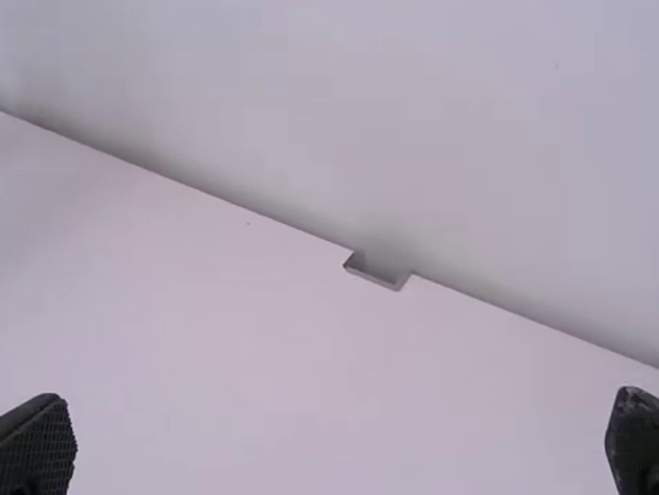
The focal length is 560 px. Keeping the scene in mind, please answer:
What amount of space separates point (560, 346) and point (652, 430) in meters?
0.45

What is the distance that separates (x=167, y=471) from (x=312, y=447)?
0.10m

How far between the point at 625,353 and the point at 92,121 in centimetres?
68.9

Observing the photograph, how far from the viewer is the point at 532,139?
449mm

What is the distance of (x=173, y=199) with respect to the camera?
65.3cm

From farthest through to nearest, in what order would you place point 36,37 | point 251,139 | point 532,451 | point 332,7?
point 36,37 > point 251,139 > point 332,7 > point 532,451

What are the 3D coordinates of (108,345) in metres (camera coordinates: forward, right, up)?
(0.487, -0.191, -0.084)

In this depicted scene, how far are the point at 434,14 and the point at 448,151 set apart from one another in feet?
0.39

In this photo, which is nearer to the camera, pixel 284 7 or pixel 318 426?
pixel 318 426

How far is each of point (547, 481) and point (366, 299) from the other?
0.707ft

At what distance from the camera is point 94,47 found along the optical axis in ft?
2.16

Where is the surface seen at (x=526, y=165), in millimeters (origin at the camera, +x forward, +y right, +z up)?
(464, 166, 70)

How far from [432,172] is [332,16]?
16.7 cm

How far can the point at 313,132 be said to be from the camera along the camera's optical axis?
1.841ft

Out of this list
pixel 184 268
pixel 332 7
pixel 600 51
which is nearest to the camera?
pixel 600 51

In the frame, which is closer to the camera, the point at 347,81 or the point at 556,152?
the point at 556,152

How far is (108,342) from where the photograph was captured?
488mm

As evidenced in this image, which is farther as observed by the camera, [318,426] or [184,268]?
[184,268]

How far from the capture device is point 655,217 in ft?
1.42

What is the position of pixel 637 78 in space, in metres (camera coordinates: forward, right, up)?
(0.385, 0.219, 0.120)

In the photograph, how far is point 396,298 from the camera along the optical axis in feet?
1.77

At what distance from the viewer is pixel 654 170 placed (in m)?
0.41

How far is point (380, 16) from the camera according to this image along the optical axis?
45.6 centimetres
